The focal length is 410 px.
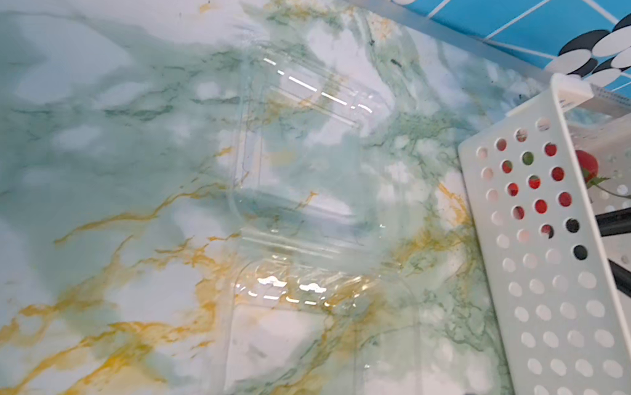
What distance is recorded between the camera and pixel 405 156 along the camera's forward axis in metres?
0.27

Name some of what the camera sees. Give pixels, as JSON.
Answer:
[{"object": "empty clear container", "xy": [307, 324]}]

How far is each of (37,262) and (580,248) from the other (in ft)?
0.87

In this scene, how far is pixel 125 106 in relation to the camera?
0.18 metres

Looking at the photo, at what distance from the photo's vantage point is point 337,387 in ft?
0.66

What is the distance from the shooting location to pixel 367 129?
25.9cm

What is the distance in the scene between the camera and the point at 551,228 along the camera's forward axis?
0.819 feet

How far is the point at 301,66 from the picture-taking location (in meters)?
0.24

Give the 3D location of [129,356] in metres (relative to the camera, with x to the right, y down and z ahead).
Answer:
(-0.068, 0.054, 0.158)

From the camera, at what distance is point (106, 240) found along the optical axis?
164 millimetres

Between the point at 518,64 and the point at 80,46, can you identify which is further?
the point at 518,64

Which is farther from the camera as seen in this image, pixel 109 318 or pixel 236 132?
pixel 236 132

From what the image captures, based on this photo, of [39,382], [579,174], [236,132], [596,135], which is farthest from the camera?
[596,135]

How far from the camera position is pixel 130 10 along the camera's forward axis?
192 mm

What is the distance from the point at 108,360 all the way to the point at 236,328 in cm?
4.9

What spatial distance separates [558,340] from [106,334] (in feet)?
0.79

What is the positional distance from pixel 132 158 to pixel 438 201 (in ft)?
0.63

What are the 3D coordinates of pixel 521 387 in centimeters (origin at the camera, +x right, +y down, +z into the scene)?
(13.5, 11.5, 26.5)
